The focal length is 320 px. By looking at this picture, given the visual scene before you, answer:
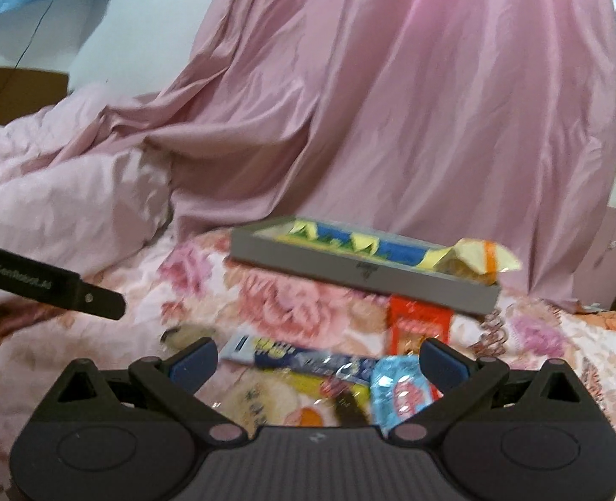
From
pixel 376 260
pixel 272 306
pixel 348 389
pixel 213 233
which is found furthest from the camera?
pixel 213 233

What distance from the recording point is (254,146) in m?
0.511

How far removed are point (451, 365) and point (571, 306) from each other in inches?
23.84

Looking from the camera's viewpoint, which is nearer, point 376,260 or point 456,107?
point 376,260

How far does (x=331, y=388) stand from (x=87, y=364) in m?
0.236

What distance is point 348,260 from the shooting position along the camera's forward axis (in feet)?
1.183

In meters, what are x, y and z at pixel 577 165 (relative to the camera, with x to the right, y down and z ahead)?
(0.596, -0.201, 0.493)

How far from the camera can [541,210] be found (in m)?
0.592

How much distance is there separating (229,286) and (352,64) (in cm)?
46.6

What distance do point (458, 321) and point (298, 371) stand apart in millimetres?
199

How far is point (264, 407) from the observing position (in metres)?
0.213

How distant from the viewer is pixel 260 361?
0.969 feet

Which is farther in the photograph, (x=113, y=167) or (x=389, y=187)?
(x=389, y=187)

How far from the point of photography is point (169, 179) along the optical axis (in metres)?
0.516

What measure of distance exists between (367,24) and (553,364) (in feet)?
2.132

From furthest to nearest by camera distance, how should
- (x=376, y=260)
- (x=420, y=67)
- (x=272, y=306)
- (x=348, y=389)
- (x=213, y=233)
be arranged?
(x=420, y=67), (x=213, y=233), (x=272, y=306), (x=376, y=260), (x=348, y=389)

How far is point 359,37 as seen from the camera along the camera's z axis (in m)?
0.506

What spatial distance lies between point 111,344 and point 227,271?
0.188 m

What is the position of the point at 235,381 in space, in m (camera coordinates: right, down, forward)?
(-0.073, 0.128, 0.286)

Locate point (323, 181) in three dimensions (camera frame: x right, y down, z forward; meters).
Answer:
(0.033, -0.149, 0.674)

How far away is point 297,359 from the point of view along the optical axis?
30.0 centimetres

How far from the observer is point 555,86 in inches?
20.47

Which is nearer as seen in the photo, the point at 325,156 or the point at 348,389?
the point at 348,389
